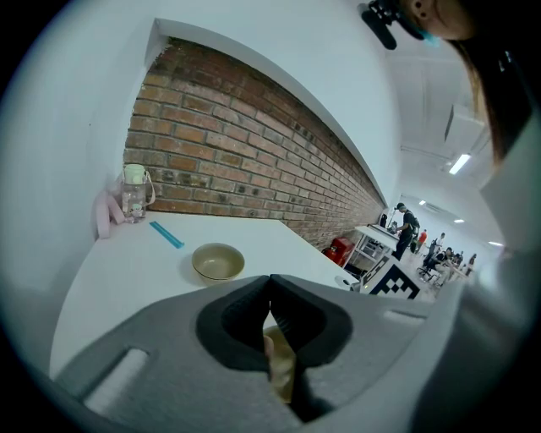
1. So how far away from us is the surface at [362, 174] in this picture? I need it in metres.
1.358 metres
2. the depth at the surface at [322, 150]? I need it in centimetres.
80.2 centimetres
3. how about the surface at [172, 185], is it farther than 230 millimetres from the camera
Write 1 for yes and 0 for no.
1
